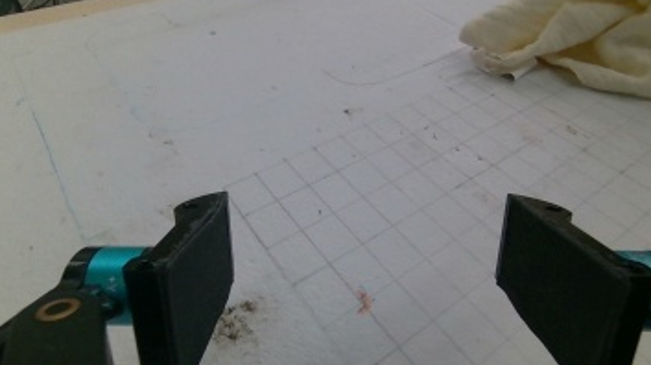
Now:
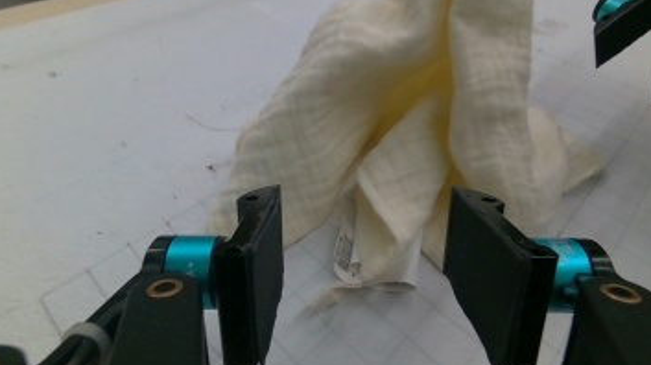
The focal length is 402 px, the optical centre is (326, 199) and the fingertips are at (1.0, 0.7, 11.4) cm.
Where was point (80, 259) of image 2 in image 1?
[249, 165]
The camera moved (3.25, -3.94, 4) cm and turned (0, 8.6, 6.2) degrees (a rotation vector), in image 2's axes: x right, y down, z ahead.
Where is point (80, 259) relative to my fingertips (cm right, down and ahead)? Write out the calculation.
In image 1: (249, 165)
Lens distortion: small
Without the rotation = (249, 165) rotated by (0, -8.6, -6.2) degrees = (181, 176)
Parallax in x = 181 - 80 = 101 px
Pixels from centre = 181 - 326 = -145 px
Depth = (focal length * move right - pixels from centre * move ahead) / parallax = (402 * 3.25 - (-145) * 4) / 101 = (1306.5 - (-580)) / 101 = 1886.5 / 101 = 18.7 cm
Right of the camera ≈ -11.6 cm
Down from the camera ≈ 2.8 cm
From the fingertips = (right, down, depth) - fingertips = (-11.6, 2.8, 18.7) - (1.0, 0.7, 11.4) = (-12.6, 2.1, 7.3) cm
Would closing now pinch that exact spot? no
